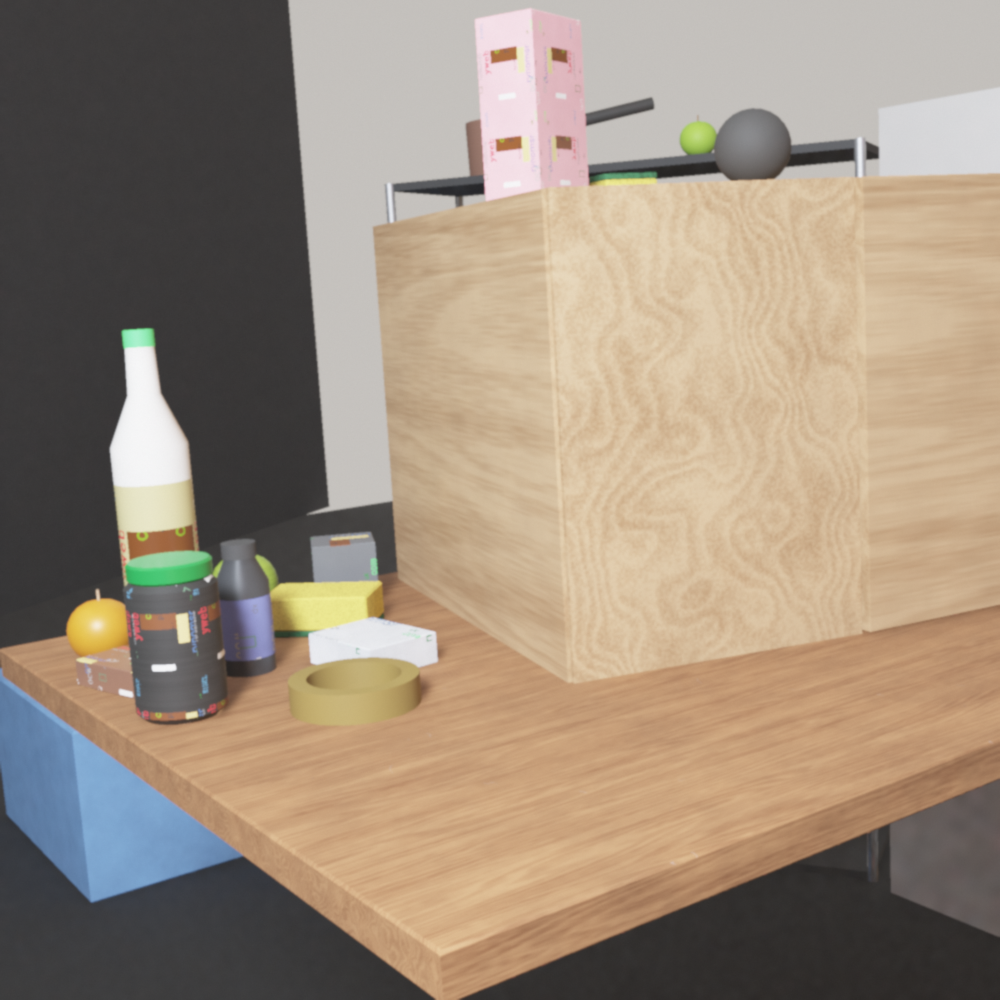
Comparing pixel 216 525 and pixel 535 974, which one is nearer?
pixel 535 974

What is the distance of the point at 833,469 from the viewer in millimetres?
1171

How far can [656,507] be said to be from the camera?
1.114 meters

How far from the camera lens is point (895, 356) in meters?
1.173

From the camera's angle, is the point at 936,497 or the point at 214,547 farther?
the point at 214,547

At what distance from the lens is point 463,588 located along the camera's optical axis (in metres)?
1.335

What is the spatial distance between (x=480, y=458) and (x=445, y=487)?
0.115m

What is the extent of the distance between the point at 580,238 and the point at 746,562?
12.18 inches

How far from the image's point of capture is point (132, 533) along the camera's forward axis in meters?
1.344

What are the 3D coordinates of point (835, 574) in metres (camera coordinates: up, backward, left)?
(-0.065, -1.186, -0.293)

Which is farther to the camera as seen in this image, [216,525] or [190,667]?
[216,525]

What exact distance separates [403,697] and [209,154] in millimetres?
4965

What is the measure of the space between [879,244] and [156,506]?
2.364 ft

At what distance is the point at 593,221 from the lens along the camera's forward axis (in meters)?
1.062

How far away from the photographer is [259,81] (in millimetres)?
5947

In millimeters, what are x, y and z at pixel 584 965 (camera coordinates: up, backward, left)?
(-690, -2014, -125)

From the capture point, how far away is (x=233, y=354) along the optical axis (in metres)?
5.789

